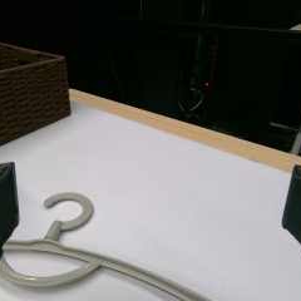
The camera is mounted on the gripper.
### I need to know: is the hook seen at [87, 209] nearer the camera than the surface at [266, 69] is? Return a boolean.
True

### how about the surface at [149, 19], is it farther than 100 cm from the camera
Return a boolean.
True

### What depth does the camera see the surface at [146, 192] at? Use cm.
About 36.5 cm

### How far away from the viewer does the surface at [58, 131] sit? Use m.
About 0.509 m

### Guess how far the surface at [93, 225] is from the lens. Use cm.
About 31.3 cm

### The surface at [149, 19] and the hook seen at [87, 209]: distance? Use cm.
About 117.2 cm

